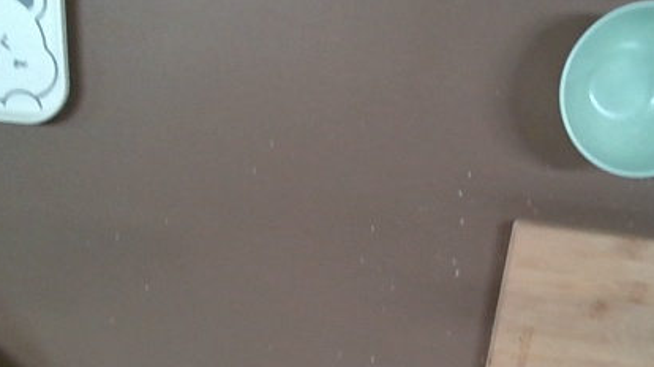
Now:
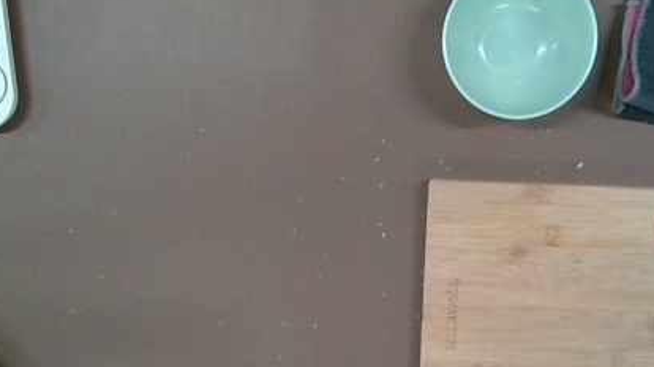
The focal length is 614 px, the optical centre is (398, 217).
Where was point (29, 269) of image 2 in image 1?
[67, 272]
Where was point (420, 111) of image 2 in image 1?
[515, 147]
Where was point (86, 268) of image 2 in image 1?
[130, 277]
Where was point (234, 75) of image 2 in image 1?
[313, 86]
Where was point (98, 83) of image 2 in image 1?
[160, 80]
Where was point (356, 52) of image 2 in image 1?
[452, 76]
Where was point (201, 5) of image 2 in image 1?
[284, 5]
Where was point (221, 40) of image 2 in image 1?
[303, 46]
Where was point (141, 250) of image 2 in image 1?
[192, 264]
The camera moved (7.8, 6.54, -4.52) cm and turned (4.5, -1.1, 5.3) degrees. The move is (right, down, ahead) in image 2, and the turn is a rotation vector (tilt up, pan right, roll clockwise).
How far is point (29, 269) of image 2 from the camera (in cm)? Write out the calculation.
Same point in image 1: (67, 272)
Lens distortion: small
Without the rotation = (67, 272) rotated by (-4.5, 1.1, -5.3) degrees = (87, 350)
Parallax in y = 350 - 269 = 81 px
Pixels from centre = 350 - 217 = 133 px
Depth = (focal length × move down - pixels from centre × move ahead) / parallax = (614 × 6.54 - 133 × (-4.52)) / 81 = (4015.56 - (-601.16)) / 81 = 4616.72 / 81 = 57.0 cm
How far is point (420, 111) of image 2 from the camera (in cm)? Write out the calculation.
Same point in image 1: (515, 147)
Lens distortion: small
Without the rotation = (515, 147) rotated by (-4.5, 1.1, -5.3) degrees = (522, 184)
Parallax in x = 522 - 420 = 102 px
Pixels from centre = 522 - 398 = 124 px
Depth = (focal length × move right - pixels from centre × move ahead) / parallax = (614 × 7.8 - 124 × (-4.52)) / 102 = (4789.2 - (-560.48)) / 102 = 5349.68 / 102 = 52.4 cm
